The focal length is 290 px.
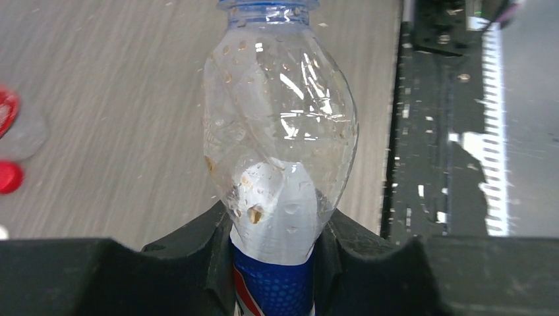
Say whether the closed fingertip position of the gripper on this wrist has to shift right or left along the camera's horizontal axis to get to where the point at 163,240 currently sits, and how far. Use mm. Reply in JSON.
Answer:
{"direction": "left", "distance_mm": 29}

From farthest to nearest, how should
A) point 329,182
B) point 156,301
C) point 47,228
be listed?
point 47,228
point 329,182
point 156,301

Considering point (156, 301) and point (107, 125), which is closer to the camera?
point (156, 301)

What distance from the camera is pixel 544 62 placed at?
0.367 m

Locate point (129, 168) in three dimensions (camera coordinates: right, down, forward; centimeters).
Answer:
(-15.4, 1.0, 29.1)

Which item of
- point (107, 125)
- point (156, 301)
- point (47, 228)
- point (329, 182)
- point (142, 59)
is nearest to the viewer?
point (156, 301)

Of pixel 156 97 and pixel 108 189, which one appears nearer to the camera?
pixel 108 189

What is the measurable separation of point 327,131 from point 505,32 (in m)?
0.441

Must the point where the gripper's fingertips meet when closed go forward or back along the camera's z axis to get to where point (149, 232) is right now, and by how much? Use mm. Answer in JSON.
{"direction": "forward", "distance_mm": 125}

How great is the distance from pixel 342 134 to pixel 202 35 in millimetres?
313

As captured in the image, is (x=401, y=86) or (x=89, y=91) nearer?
(x=89, y=91)

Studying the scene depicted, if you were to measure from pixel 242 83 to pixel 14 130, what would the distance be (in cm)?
27.8

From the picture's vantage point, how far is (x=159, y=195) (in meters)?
0.285

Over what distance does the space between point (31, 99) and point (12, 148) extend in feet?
0.239

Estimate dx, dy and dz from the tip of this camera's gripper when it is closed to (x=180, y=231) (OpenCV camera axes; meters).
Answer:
(-0.028, 0.005, -0.060)

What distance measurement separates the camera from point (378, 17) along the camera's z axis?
1.217 feet

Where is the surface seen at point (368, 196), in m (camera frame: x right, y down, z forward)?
(0.095, 0.040, 0.301)

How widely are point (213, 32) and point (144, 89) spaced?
10.8cm

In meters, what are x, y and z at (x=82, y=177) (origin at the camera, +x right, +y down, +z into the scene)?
(-0.198, 0.019, 0.284)

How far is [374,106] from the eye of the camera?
332mm

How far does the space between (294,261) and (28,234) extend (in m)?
0.303

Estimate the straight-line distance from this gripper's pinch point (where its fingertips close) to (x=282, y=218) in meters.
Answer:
0.068

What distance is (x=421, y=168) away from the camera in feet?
1.027

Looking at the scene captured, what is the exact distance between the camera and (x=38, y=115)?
0.946ft

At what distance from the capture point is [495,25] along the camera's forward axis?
1.243 feet

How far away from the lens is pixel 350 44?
1.164ft

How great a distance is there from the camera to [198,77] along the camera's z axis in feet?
1.068
